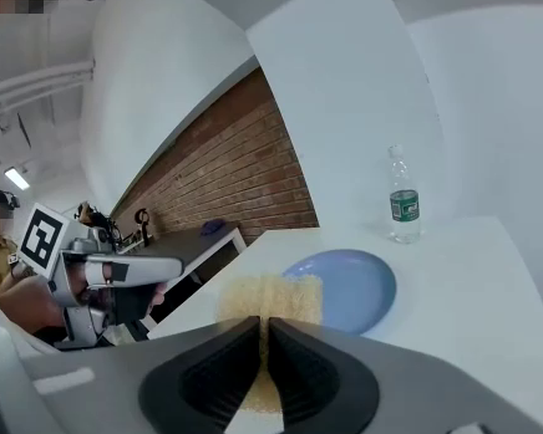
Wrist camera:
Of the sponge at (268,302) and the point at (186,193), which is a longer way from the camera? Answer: the point at (186,193)
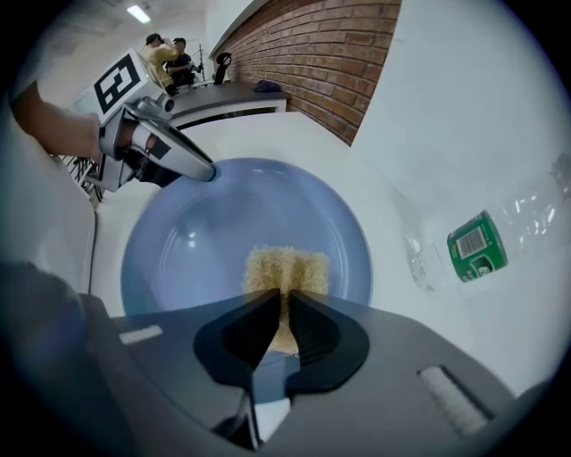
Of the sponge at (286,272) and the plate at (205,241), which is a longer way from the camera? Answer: the plate
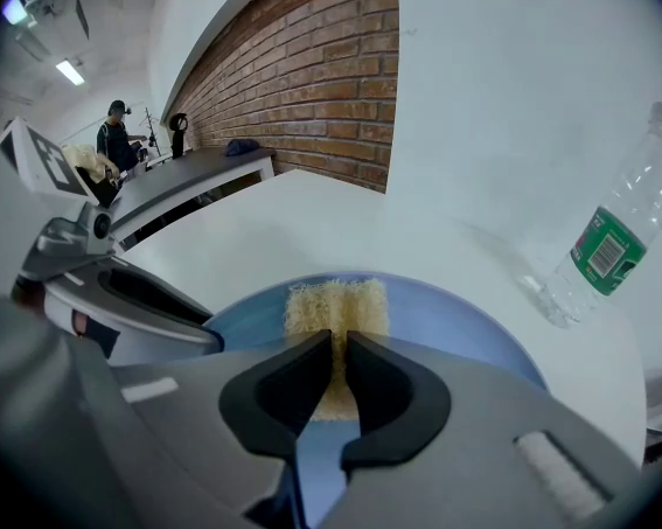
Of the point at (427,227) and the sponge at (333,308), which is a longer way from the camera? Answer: the point at (427,227)
